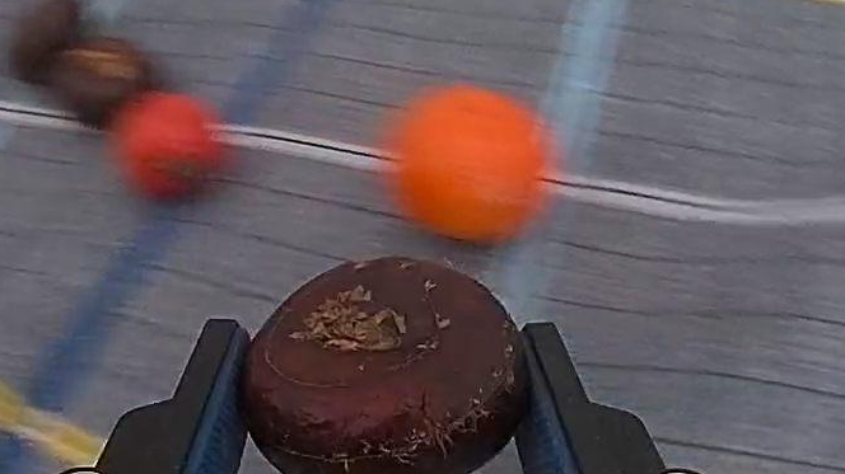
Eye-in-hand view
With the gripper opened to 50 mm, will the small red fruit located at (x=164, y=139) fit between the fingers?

yes

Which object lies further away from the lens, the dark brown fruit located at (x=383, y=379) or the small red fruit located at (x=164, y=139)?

small red fruit

